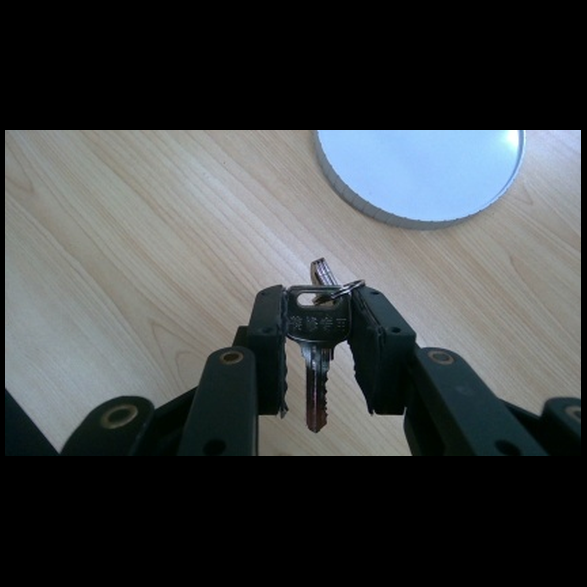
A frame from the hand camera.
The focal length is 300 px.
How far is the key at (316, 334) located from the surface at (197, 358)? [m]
0.137
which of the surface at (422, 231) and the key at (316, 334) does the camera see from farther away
surface at (422, 231)
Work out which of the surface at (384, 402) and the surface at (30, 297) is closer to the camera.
surface at (384, 402)
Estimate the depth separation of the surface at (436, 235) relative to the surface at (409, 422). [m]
0.158
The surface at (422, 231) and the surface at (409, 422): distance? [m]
0.192
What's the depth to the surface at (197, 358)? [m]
0.209
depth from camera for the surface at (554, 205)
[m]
0.242
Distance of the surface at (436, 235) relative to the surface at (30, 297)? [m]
0.308
